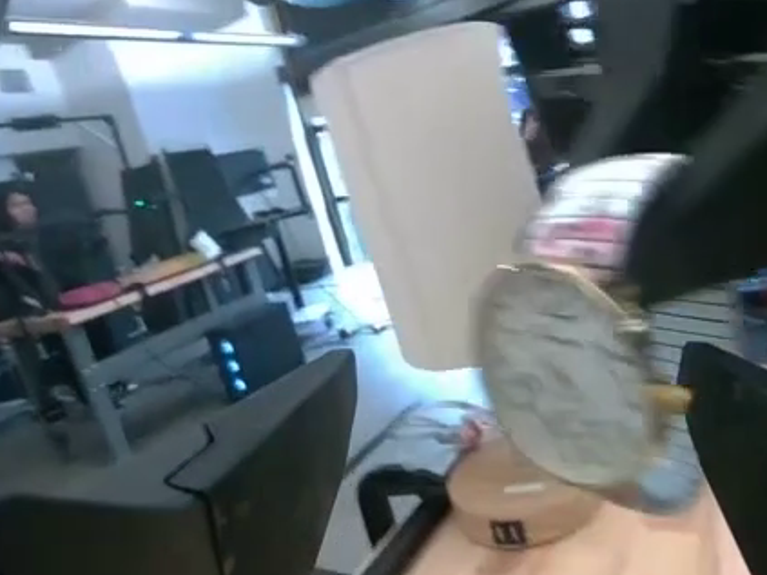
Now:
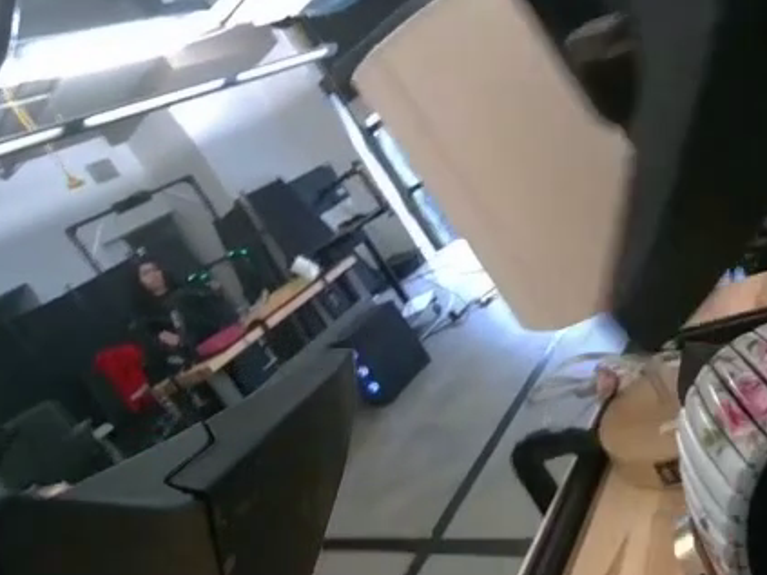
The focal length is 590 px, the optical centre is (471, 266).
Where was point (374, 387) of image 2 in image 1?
[240, 384]
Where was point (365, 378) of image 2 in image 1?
[234, 373]
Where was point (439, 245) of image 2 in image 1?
[349, 262]
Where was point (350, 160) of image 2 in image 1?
[285, 153]
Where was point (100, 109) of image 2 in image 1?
[31, 18]
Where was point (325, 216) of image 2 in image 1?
[242, 200]
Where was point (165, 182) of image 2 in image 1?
[81, 114]
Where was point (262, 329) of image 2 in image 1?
[139, 294]
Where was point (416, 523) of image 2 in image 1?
hidden
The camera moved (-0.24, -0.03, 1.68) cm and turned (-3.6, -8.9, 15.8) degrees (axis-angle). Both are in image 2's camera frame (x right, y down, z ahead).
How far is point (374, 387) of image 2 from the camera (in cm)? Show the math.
Match in image 1: (240, 384)
Lens distortion: small
With the camera's turn undone = (240, 384) rotated by (3.6, 8.9, -15.8) degrees = (375, 385)
Shift in y = 385 - 387 = -2 px, too small to triangulate
Estimated depth ≈ 371.0 cm
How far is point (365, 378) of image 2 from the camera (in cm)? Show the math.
Match in image 1: (234, 373)
Lens distortion: small
With the camera's turn undone = (234, 373) rotated by (3.6, 8.9, -15.8) degrees = (366, 376)
Shift in y = 376 - 378 = -2 px, too small to triangulate
Estimated depth ≈ 367.5 cm
